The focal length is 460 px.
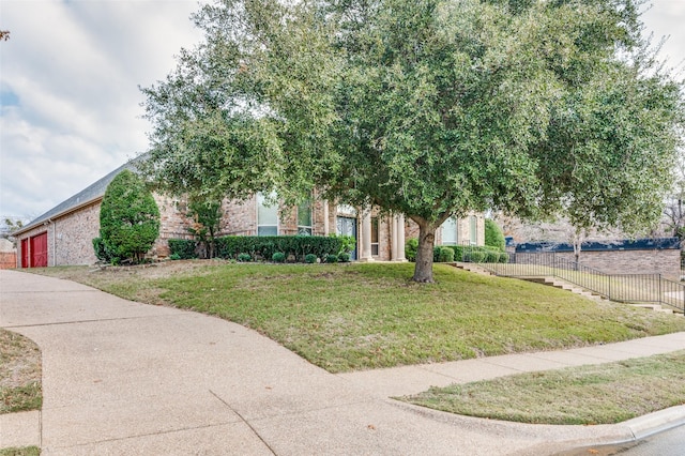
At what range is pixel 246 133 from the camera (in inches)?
321

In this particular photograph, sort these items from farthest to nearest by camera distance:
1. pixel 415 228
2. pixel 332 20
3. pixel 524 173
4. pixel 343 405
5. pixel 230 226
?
pixel 415 228 > pixel 230 226 > pixel 332 20 > pixel 524 173 > pixel 343 405

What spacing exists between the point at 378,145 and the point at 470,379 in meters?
5.55

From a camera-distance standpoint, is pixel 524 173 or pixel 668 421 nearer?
pixel 668 421

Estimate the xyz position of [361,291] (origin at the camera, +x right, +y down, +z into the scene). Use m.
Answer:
(0.45, 1.52, 10.95)

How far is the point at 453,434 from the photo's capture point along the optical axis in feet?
13.9

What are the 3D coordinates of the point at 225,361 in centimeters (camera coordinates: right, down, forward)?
(-163, 185, 636)

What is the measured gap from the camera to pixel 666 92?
9711 millimetres

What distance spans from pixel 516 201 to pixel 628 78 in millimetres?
3465

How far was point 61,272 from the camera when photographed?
17.1 m

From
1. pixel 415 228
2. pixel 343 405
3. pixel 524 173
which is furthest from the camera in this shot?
pixel 415 228

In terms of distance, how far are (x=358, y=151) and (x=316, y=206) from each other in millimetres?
8918

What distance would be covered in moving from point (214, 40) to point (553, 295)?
11.4m

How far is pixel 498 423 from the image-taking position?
4.45 metres

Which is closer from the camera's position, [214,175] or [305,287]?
[214,175]

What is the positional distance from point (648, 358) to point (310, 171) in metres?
7.00

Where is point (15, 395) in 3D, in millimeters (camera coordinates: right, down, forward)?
(-3395, 1739, 4754)

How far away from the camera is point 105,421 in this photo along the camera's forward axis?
4191mm

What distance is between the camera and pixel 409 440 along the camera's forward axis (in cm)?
404

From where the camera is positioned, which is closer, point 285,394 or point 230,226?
point 285,394

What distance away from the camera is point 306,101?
8.30 meters

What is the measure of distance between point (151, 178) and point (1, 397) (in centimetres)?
710

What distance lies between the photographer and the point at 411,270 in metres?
15.2
